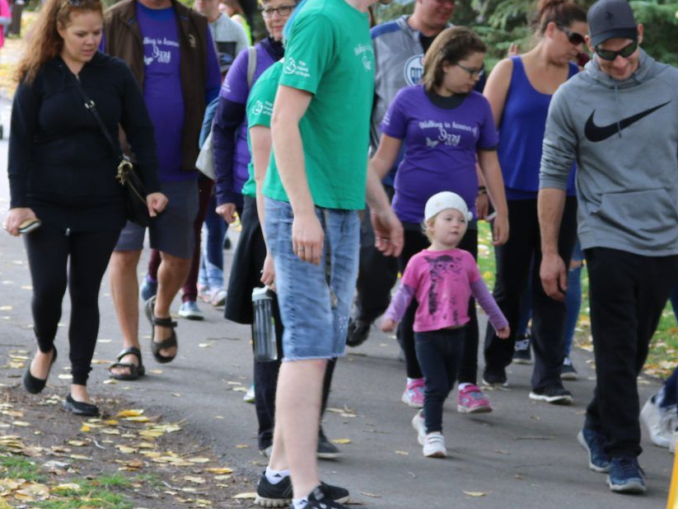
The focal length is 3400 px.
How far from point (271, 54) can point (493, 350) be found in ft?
8.23

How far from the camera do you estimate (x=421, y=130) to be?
18.8 m

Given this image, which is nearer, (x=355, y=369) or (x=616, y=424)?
(x=616, y=424)

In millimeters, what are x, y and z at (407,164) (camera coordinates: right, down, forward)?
(382, -501, 19012)

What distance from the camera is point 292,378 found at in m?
13.4

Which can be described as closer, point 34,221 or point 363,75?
point 363,75

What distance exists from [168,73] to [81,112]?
2.47 meters

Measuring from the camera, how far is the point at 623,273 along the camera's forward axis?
15.2 meters

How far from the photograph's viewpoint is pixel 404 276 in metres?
17.1

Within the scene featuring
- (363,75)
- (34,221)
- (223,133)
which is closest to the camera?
(363,75)

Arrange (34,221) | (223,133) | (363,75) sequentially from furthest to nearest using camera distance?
(223,133) → (34,221) → (363,75)

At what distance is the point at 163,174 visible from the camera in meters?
19.6

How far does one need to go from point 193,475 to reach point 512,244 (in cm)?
488

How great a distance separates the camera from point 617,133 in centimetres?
1548

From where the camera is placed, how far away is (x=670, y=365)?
80.1ft

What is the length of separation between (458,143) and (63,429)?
302 centimetres

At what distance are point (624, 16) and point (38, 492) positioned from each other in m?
3.32

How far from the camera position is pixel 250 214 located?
16.9m

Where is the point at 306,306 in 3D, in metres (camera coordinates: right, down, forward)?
(-0.13, 0.20, 13.41)

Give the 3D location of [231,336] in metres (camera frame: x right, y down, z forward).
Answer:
(-0.73, 0.55, 22.90)

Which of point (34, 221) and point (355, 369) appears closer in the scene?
point (34, 221)

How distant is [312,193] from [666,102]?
263cm

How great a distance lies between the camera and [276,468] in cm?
1446
